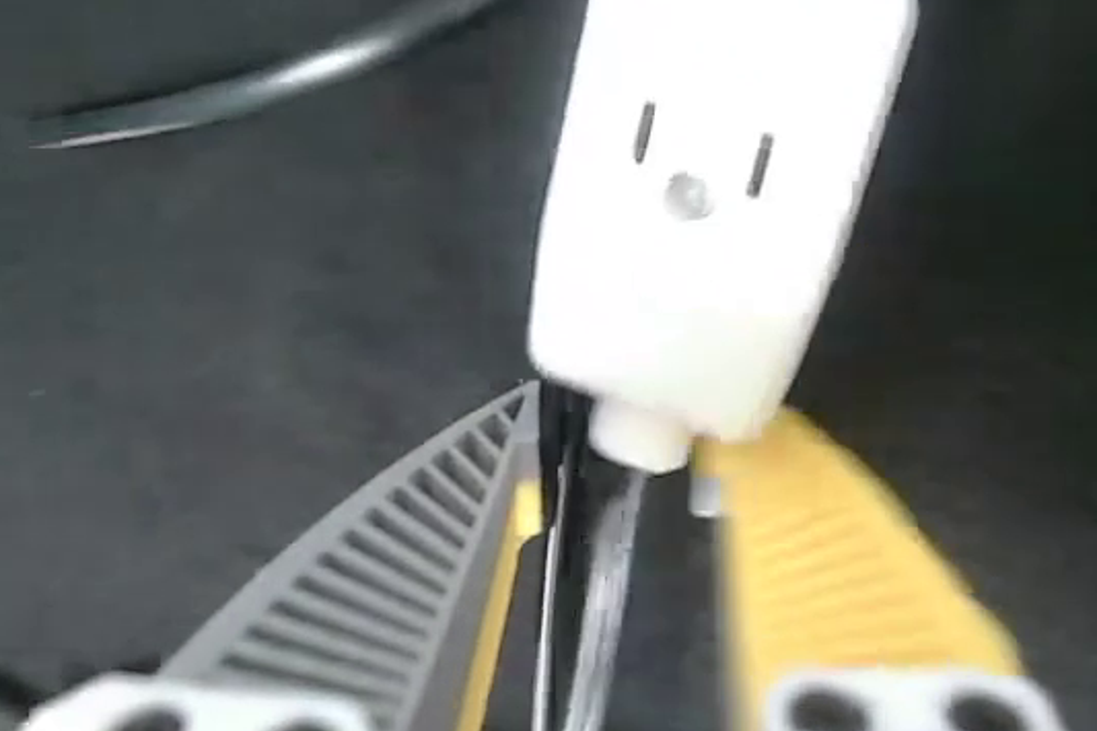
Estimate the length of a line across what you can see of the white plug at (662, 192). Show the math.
Physical span ≈ 2.6 cm
Endpoints: (554, 170), (846, 232)
Apparent span = √((846 - 554)² + (232 - 170)²) = 299 px
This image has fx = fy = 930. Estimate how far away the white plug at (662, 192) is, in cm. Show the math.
Distance = focal length · physical span / apparent span = 930 · 2.6 / 299 = 8.1 cm
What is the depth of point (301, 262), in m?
0.122
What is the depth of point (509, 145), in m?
0.109
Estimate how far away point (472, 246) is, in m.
0.114
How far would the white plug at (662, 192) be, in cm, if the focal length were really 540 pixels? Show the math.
Distance = focal length · physical span / apparent span = 540 · 2.6 / 299 = 4.7 cm
